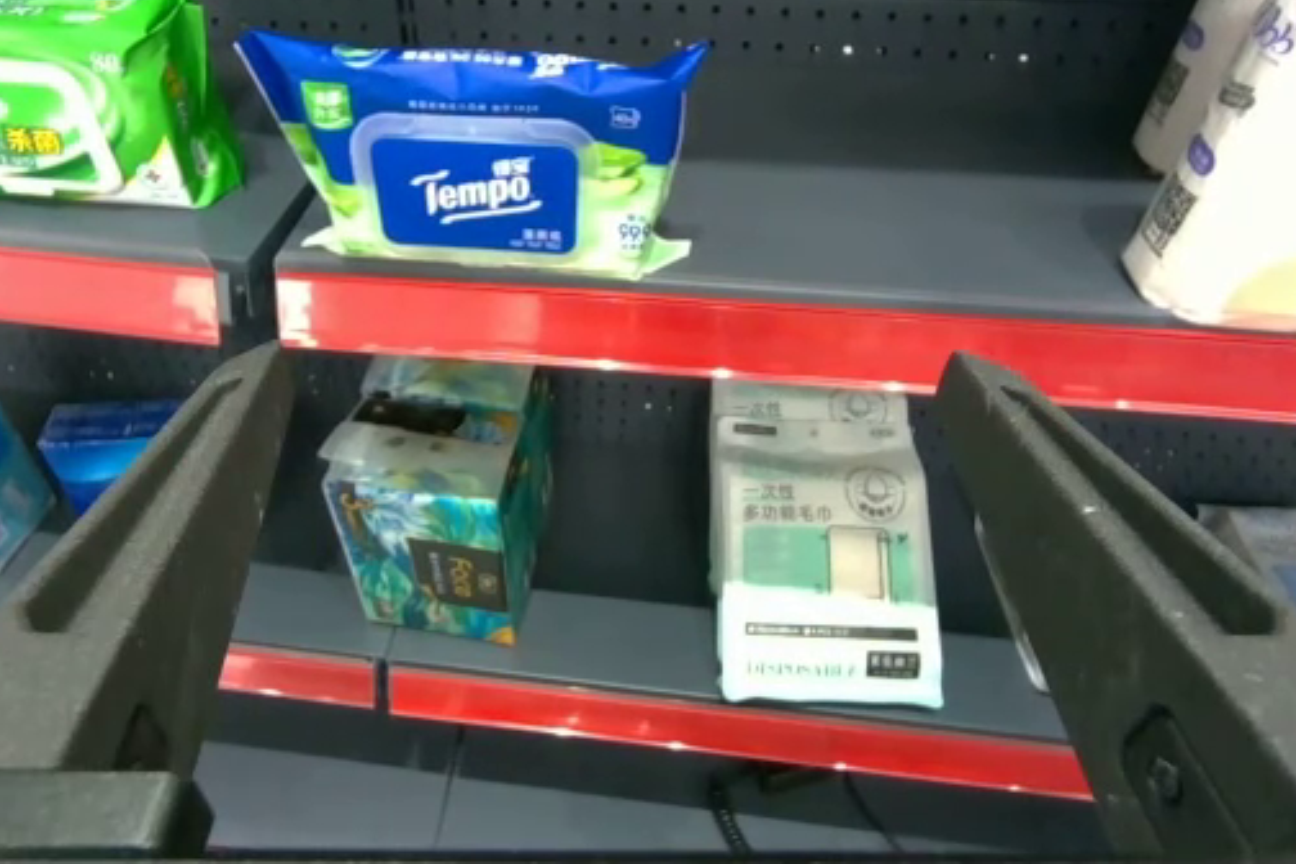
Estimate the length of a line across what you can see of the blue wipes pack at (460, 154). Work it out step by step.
Actual size ≈ 18.0 cm
Endpoints: (293, 150), (674, 161)
Apparent size = √((674 - 293)² + (161 - 150)²) = 381 px
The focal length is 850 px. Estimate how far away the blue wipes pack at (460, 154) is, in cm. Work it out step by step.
Distance from the camera = focal length · actual size / apparent size = 850 · 18.0 / 381 = 40.2 cm
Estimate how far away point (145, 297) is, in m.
0.437
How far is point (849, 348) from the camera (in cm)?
41.4
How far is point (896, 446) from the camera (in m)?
0.735
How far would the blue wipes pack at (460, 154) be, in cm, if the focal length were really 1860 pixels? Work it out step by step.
Distance from the camera = focal length · actual size / apparent size = 1860 · 18.0 / 381 = 87.9 cm
